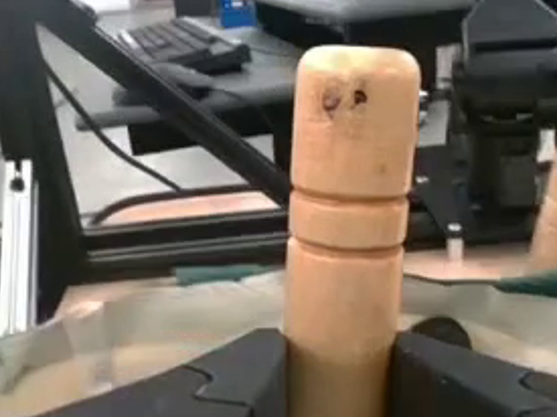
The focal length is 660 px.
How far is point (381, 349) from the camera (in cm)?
9.8
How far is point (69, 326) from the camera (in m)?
0.19
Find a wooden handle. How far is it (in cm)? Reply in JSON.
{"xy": [357, 81], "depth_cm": 8.6}
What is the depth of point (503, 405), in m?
0.07
